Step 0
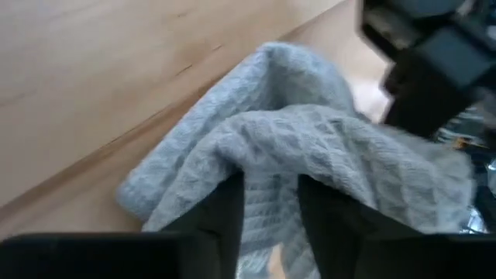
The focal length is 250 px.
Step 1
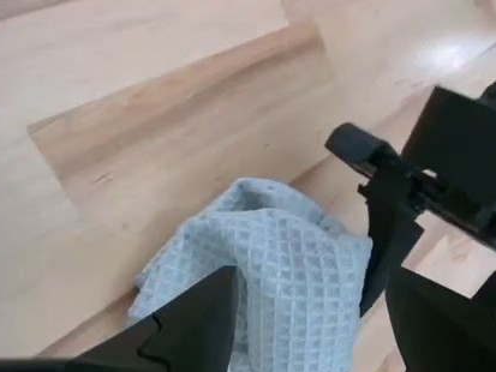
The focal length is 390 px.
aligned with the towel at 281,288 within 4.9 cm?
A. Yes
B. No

A

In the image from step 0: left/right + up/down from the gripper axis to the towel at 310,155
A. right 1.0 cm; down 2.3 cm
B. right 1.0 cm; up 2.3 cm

B

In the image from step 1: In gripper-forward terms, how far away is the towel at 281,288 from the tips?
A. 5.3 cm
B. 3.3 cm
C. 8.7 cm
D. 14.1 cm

A

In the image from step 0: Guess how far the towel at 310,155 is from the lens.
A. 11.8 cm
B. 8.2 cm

B

